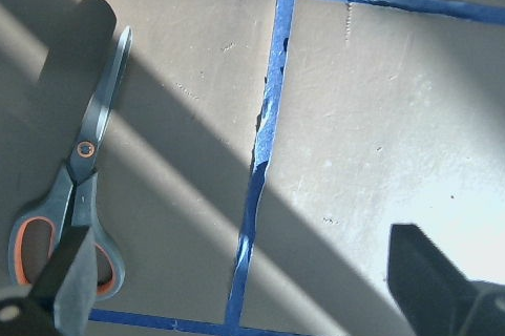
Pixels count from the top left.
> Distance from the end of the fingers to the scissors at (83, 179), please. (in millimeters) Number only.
170
